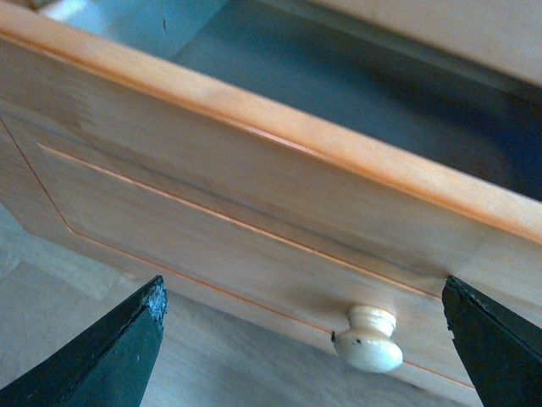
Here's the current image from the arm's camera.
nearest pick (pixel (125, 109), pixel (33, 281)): Pixel (125, 109).
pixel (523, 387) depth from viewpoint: 71 mm.
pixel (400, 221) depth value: 82 mm.
